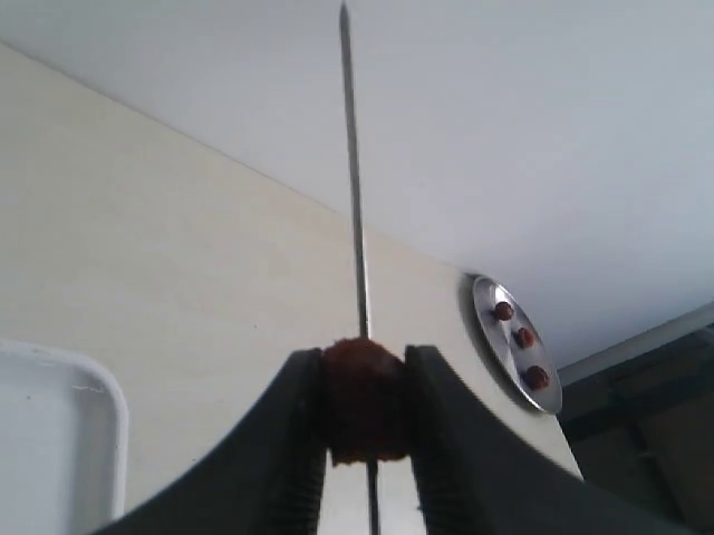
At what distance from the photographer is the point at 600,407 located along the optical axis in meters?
2.04

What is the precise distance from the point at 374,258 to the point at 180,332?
0.29m

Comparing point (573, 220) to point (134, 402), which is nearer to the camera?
point (134, 402)

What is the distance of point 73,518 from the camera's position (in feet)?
0.78

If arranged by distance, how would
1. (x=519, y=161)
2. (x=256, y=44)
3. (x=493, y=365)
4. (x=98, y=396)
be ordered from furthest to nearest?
(x=493, y=365), (x=519, y=161), (x=256, y=44), (x=98, y=396)

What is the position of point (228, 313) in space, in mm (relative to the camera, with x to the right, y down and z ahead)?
(-87, 49, 379)

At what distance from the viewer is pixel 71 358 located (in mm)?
266

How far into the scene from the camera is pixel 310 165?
52.0 cm

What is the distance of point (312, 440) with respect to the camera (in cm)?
10.5

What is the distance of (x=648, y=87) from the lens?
0.54 metres

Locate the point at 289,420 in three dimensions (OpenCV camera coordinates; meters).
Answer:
(-0.010, 0.028, 0.087)

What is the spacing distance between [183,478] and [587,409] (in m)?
2.27

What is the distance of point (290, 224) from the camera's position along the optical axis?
503mm

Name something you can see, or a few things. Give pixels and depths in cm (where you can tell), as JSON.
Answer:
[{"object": "disc", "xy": [491, 329], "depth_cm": 75.2}, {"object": "skewer", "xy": [354, 201]}]

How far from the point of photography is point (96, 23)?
0.36 metres

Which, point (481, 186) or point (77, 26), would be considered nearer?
point (77, 26)

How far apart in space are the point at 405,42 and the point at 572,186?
333 mm

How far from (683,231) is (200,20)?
2.535 ft
